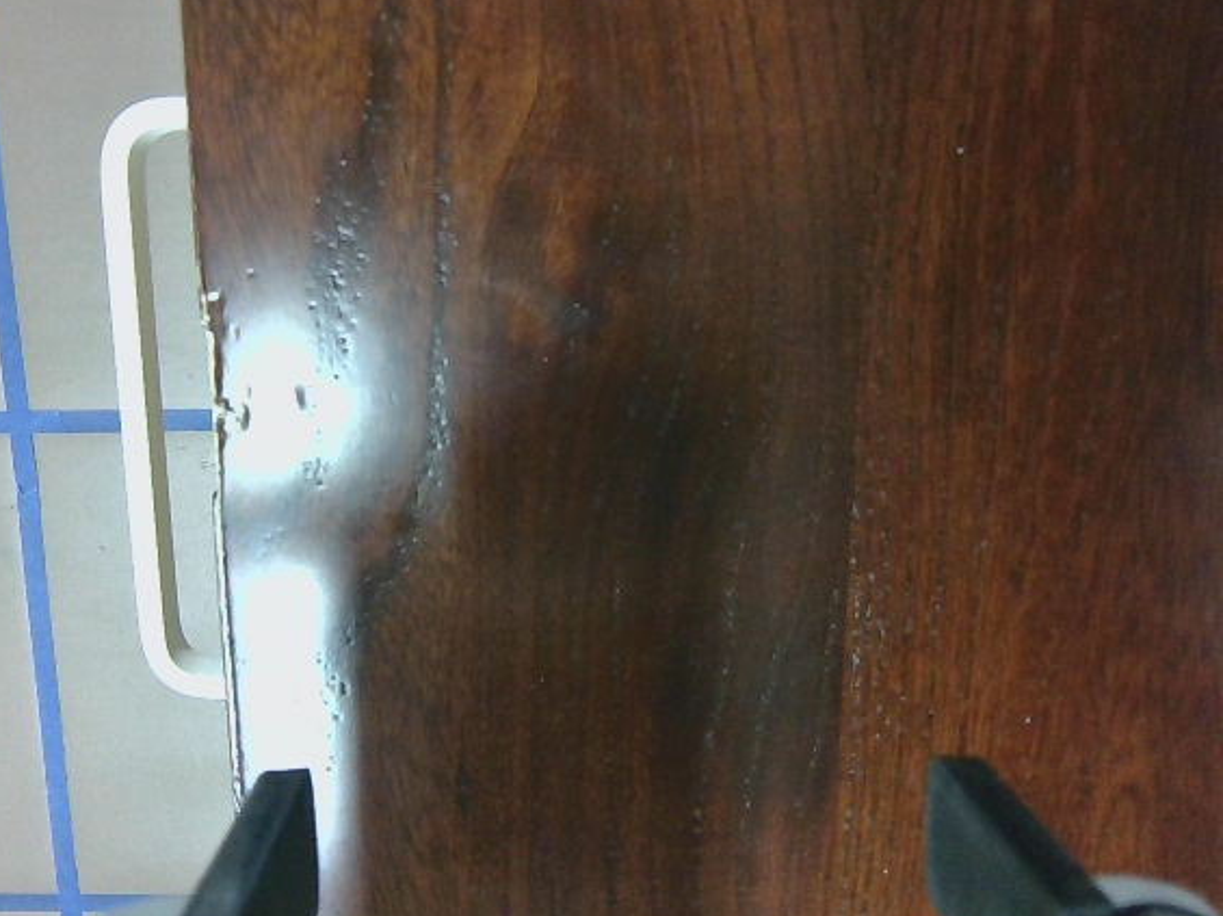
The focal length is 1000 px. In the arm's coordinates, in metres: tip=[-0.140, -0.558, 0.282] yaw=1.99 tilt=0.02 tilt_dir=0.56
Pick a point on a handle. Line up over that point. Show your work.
Handle: at (191, 672)
Where the gripper would land: (589, 621)
Offset right in the image ≈ -0.113 m
Offset up in the image ≈ -0.028 m
Image right, in the arm's axes = (cos(yaw), sin(yaw)) = (cos(1.99), sin(1.99)) = (-0.407, 0.913)
Image up, in the arm's axes = (-sin(yaw), cos(yaw)) = (-0.913, -0.407)
Move = offset right × image right + offset up × image up = -0.113 × (-0.407, 0.913) + (-0.028) × (-0.913, -0.407) = (0.072, -0.092) m
New position = tip + move = (-0.140, -0.558) + (0.072, -0.092) = (-0.068, -0.650) m
Distance to move = √(0.072² + (-0.092)²) = 0.117 m
Lined up before the move (within 0.02 m)? 0.117 ≥ 0.02, so no
